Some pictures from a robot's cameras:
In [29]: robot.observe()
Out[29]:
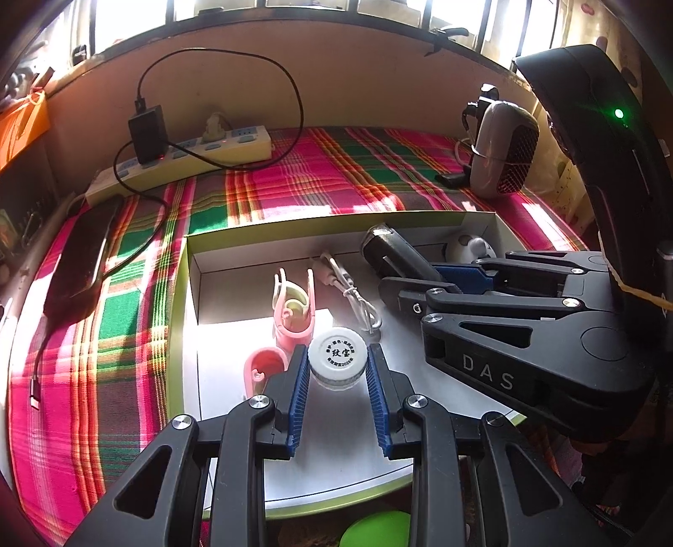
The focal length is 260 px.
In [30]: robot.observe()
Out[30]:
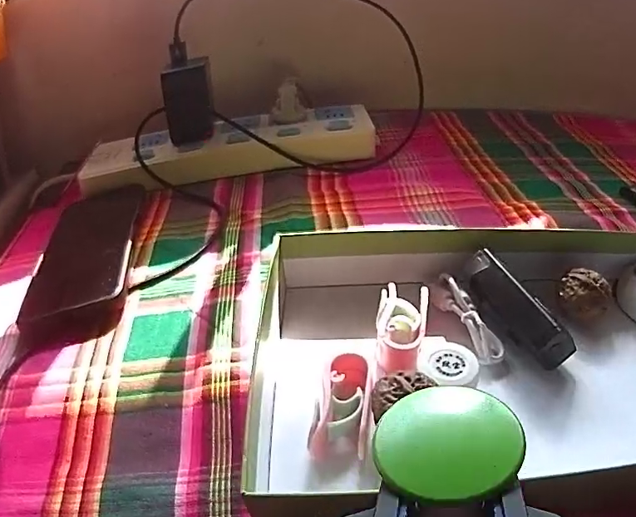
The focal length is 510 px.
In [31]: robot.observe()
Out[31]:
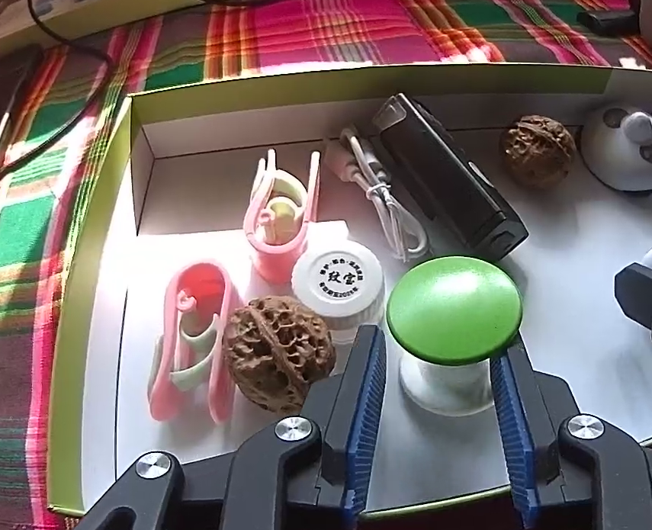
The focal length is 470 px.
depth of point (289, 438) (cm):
8.3
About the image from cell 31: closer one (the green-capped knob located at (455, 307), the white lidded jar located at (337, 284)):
green-capped knob
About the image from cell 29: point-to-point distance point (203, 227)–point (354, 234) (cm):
12.7
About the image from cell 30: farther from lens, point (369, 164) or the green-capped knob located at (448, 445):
point (369, 164)
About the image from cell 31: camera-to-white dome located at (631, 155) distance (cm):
15.6
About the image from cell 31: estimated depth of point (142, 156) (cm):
18.0
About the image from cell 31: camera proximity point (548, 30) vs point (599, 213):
point (599, 213)
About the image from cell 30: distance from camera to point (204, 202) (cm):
38.7
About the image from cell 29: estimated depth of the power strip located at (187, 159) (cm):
23.6
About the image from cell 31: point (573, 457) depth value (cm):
7.0
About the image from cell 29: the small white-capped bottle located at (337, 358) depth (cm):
11.2
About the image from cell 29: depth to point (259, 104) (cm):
31.7
